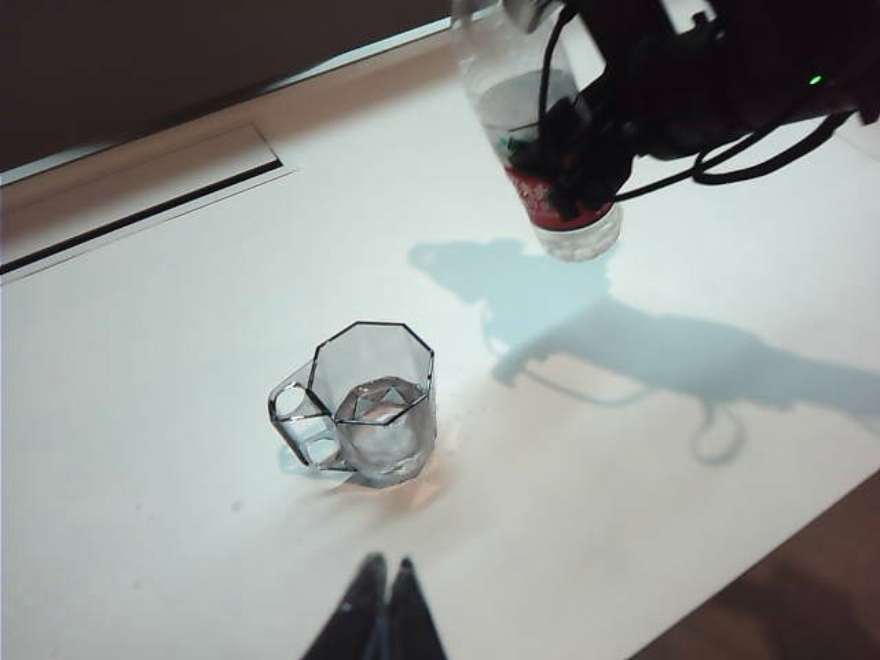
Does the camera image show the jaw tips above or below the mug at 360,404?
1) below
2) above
1) below

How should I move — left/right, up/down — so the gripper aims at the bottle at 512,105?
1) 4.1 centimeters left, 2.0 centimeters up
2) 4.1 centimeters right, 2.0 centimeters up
2) 4.1 centimeters right, 2.0 centimeters up

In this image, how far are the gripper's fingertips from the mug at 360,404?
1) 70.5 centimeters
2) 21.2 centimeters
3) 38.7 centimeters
3) 38.7 centimeters

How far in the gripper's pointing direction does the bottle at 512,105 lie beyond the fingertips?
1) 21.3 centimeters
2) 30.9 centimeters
2) 30.9 centimeters

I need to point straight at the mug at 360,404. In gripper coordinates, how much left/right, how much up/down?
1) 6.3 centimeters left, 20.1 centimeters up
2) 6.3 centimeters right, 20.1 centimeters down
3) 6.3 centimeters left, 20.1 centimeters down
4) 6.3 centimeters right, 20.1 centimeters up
3) 6.3 centimeters left, 20.1 centimeters down

